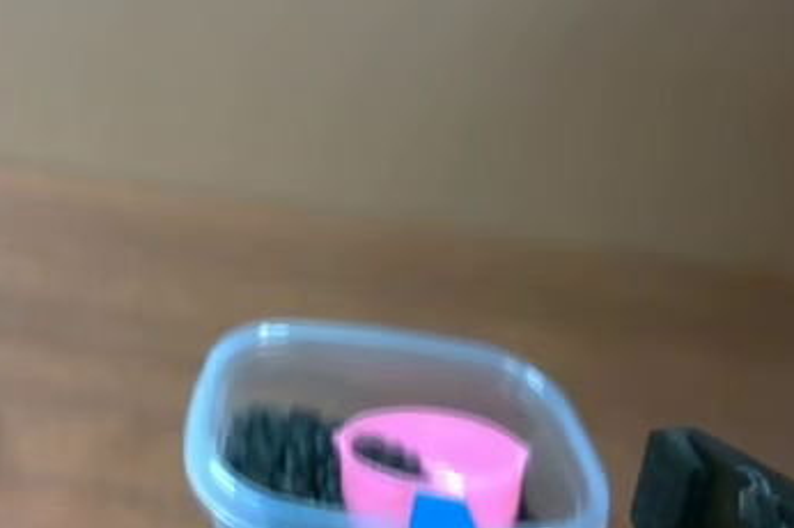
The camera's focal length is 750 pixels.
Which way must you shift to be aligned with the pink scoop located at column 473, row 453: left or right? -> Right
How far to go forward till I'm level with the pink scoop located at column 473, row 453, in centimeters? -> 17.1 centimetres
